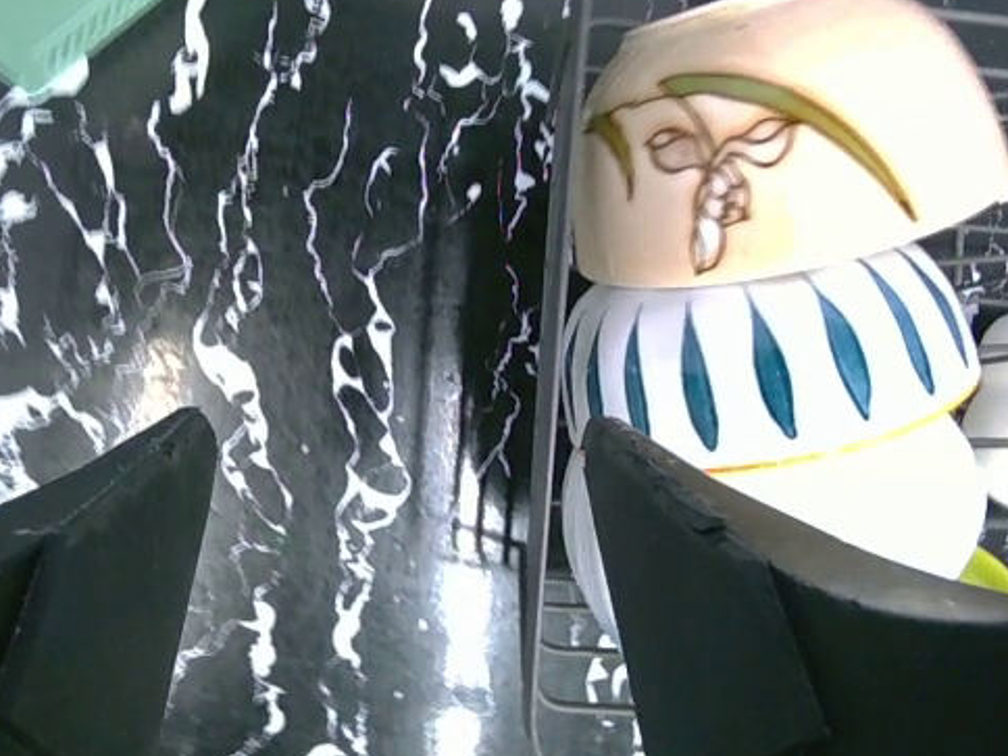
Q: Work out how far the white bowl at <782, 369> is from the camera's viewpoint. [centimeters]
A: The depth is 18.6 centimeters.
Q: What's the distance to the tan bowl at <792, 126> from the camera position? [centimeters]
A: 18.4 centimeters from the camera.
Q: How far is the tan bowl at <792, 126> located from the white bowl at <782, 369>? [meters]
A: About 0.056 meters, straight-line.
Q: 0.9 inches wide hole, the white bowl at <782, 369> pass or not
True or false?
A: false
